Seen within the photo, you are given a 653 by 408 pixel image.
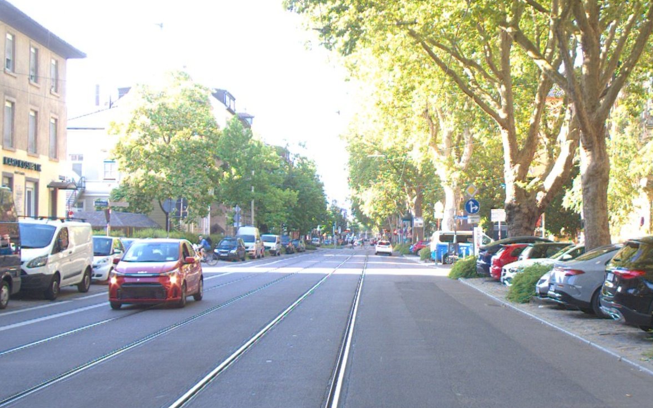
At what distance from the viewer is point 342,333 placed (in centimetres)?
1502

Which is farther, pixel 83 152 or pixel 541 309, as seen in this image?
pixel 83 152

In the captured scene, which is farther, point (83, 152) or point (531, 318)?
point (83, 152)

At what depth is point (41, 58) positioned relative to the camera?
4167 cm

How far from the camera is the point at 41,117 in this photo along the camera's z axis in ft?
137

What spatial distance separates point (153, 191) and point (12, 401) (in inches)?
2352

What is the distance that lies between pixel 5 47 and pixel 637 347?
31.2 meters

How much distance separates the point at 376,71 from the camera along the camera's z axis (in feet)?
133

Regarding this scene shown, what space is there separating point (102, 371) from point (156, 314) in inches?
318

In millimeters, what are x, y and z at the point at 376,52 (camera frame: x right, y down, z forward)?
(2044, -5916, 37139)

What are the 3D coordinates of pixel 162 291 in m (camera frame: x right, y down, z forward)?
(-3.59, 1.83, 20.04)

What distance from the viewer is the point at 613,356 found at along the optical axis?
1268 centimetres

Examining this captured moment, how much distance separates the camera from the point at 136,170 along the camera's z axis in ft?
231

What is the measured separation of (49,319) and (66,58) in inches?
1166

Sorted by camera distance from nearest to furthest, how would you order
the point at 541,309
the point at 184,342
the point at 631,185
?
1. the point at 184,342
2. the point at 541,309
3. the point at 631,185

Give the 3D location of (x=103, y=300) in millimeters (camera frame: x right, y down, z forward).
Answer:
(-5808, 2424, 24000)

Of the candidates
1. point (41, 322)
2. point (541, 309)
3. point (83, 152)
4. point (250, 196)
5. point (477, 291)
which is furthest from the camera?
point (83, 152)

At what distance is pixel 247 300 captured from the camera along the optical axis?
894 inches

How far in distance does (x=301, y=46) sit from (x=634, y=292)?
22.6 metres

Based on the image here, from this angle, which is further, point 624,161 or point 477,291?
point 624,161

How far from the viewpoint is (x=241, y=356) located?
12.1m

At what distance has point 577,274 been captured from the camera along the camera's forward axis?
58.2 feet

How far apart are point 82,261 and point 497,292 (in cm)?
1233
